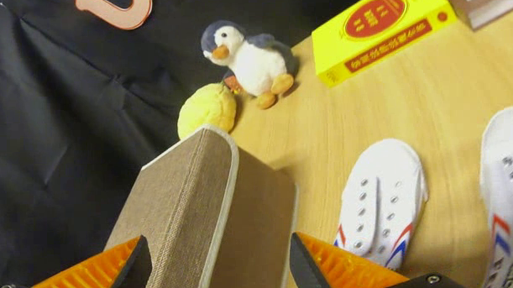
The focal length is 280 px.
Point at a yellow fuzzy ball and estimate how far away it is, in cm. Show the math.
Location: (210, 107)
Opposite edges: (179, 113), (236, 105)
Apparent span = √((236 - 179)² + (113 - 105)²) = 58 px
Real span ≈ 13.9 cm
Distance = focal length · real span / apparent span = 280 · 13.9 / 58 = 67.1 cm
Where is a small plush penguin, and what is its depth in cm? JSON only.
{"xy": [259, 59], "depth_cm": 55.6}
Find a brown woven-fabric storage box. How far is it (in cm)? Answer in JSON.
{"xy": [210, 207], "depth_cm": 27.2}
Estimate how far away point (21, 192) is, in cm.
81.5
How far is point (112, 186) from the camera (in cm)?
106.0
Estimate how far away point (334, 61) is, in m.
0.432
